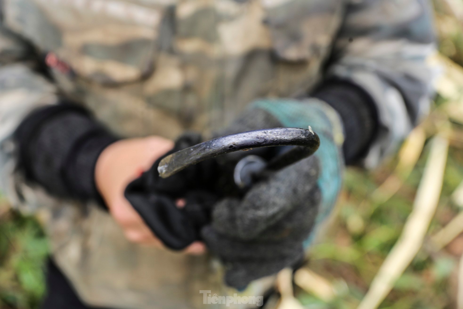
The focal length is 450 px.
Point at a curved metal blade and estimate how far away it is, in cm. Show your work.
Position in the image: (245, 144)
Endpoints: (161, 160), (317, 137)
Size in the image = sqrt((317 - 161)**2 + (160 - 137)**2) = 158 px
Real size ~ 8.6 cm
Depth = focal length * real size / size in the image = 450 * 8.6 / 158 = 24.5 cm
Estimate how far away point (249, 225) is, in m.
0.328
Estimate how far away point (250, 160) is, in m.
0.342
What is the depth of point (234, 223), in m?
0.336
